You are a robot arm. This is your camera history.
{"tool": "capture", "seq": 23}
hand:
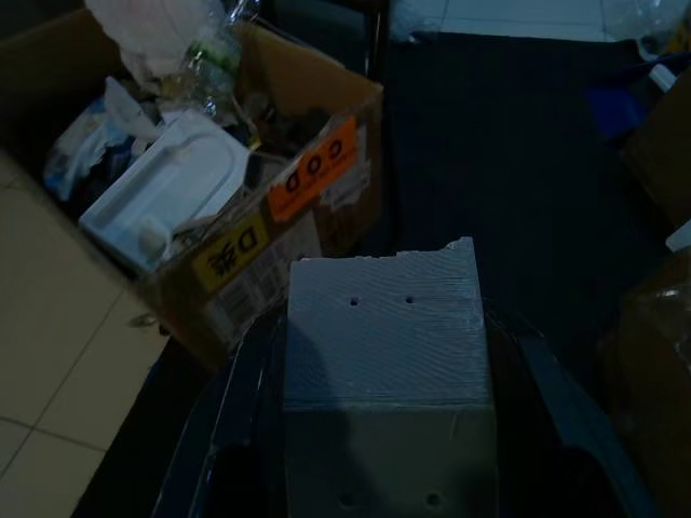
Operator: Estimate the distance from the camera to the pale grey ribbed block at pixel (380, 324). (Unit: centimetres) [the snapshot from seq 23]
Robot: 9.2
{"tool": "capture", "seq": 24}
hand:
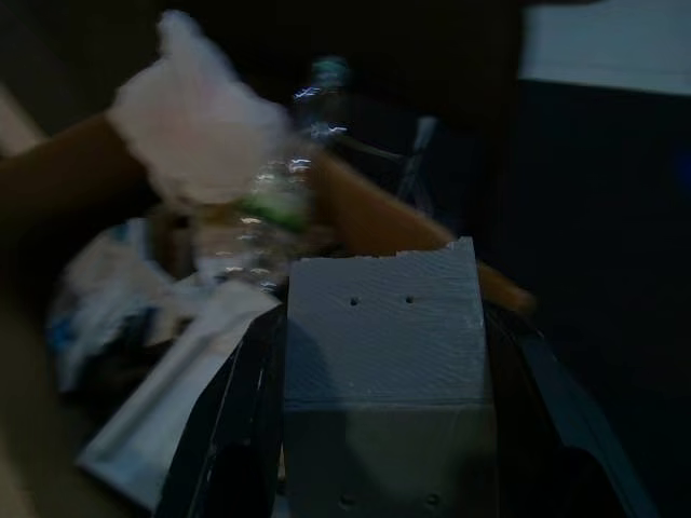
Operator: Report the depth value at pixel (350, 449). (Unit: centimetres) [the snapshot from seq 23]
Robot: 8.4
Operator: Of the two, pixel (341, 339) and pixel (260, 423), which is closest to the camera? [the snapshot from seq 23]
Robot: pixel (260, 423)
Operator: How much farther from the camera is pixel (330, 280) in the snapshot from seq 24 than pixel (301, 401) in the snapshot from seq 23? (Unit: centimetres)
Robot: 2.2
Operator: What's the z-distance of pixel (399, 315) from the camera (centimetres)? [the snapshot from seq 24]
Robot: 9.8
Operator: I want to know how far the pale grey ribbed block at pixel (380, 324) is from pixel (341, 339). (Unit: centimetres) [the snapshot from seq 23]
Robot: 0.9
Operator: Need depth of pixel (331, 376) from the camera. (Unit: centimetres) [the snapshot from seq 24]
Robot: 9.2
